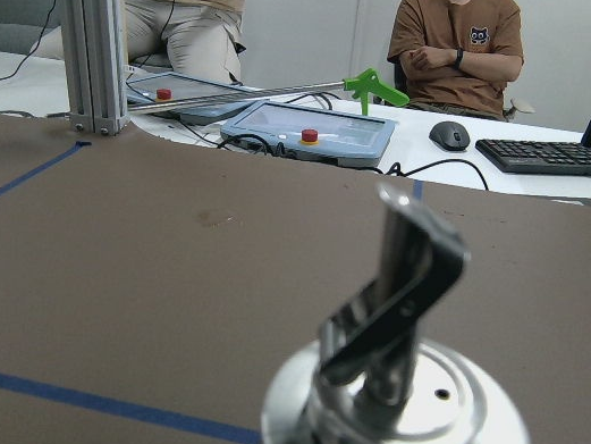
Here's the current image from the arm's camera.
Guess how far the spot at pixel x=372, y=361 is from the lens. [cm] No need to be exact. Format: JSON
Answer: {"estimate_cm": 9}
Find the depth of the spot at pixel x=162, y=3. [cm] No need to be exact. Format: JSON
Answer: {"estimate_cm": 162}
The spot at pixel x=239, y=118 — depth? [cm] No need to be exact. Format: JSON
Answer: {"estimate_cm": 101}
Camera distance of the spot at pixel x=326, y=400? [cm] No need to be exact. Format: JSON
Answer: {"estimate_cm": 10}
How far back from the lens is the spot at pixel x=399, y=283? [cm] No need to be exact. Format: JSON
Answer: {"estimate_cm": 9}
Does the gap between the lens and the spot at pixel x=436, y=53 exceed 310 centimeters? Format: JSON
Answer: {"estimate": false}
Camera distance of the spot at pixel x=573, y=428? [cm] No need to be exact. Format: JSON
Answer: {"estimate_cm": 31}
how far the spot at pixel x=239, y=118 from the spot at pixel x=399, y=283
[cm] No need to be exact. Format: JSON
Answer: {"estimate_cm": 95}
